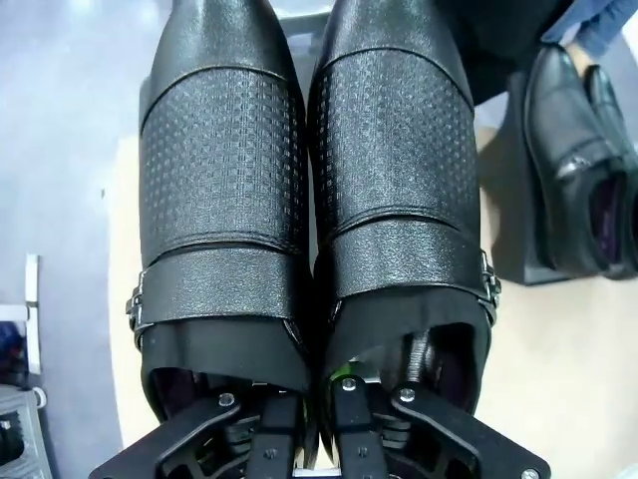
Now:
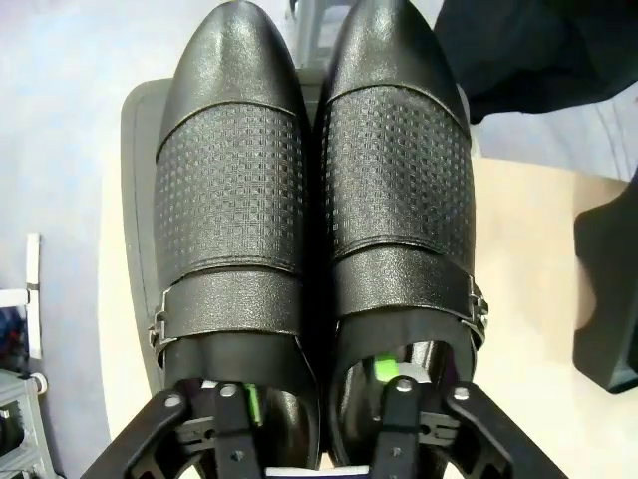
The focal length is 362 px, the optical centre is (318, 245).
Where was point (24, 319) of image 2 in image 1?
[23, 336]
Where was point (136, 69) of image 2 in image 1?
[125, 103]
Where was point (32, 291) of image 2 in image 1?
[31, 309]
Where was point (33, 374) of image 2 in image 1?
[33, 388]
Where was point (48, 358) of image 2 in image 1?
[47, 373]
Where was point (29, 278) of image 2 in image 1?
[28, 297]
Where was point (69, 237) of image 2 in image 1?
[67, 257]
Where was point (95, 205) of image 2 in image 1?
[91, 226]
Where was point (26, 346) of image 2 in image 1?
[25, 362]
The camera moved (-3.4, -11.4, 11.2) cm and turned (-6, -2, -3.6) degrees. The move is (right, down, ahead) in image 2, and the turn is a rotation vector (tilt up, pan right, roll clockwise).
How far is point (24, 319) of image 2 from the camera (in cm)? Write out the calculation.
Same point in image 1: (23, 336)
Lens distortion: too large to triangulate
Depth ≈ 108.5 cm
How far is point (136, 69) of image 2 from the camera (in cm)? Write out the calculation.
Same point in image 1: (125, 103)
Lens distortion: too large to triangulate
Depth ≈ 121.2 cm
